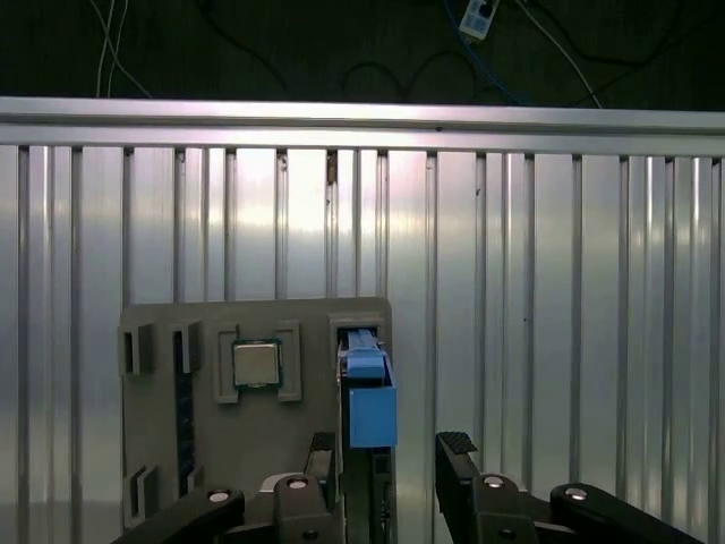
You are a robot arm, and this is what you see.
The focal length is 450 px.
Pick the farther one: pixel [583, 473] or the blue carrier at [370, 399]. pixel [583, 473]
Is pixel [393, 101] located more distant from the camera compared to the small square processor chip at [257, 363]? yes
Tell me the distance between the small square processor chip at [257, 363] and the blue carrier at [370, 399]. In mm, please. 159 mm
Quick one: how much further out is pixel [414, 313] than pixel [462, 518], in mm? 248 mm
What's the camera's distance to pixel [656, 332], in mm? 369 mm
